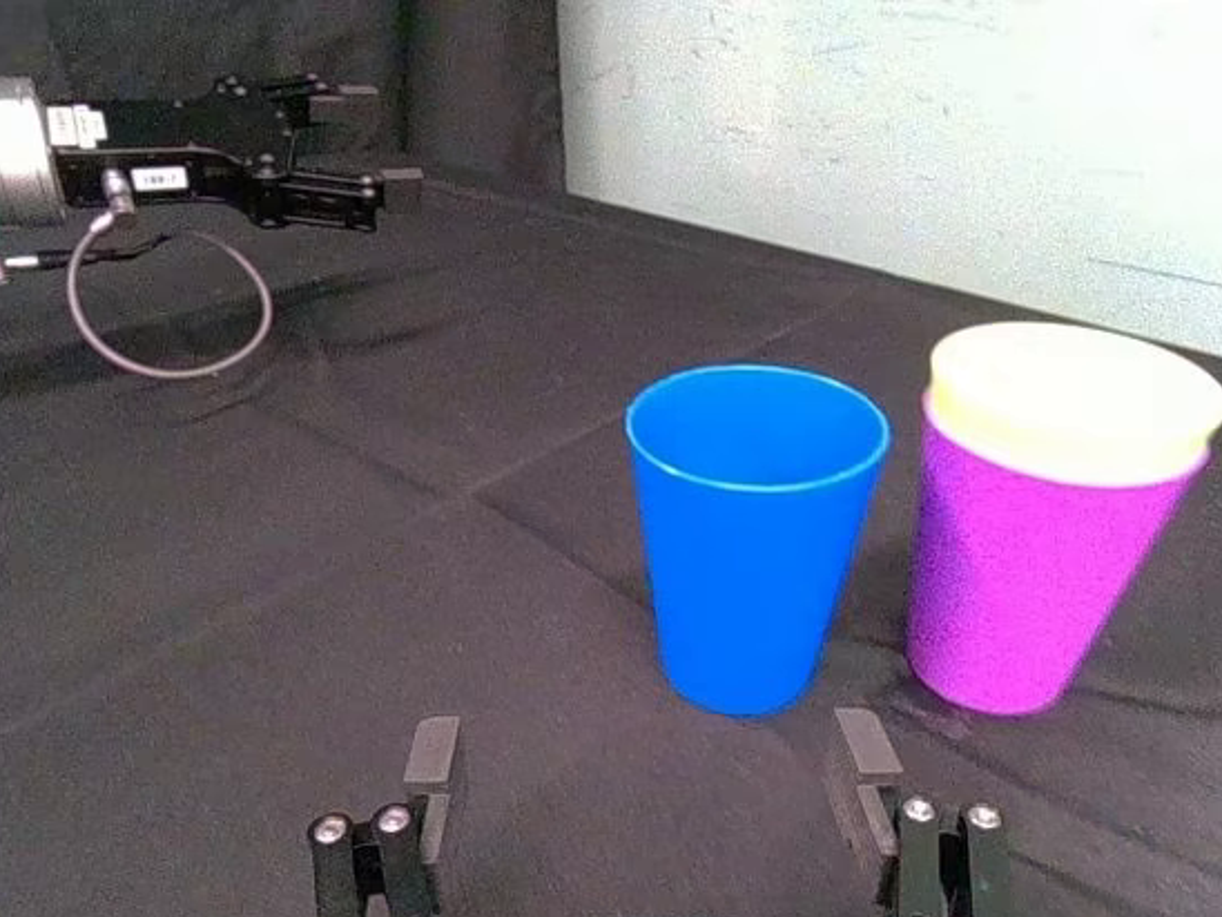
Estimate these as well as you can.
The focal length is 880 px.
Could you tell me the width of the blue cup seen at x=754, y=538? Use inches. The blue cup seen at x=754, y=538: about 2.2 in.
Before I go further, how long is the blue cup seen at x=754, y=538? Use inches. 3.7 in.
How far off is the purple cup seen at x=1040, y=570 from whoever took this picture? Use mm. It's about 206 mm away.
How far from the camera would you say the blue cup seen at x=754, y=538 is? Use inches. Around 7.9 in.
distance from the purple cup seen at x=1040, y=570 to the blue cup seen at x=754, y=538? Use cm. I'd say 6.9 cm.
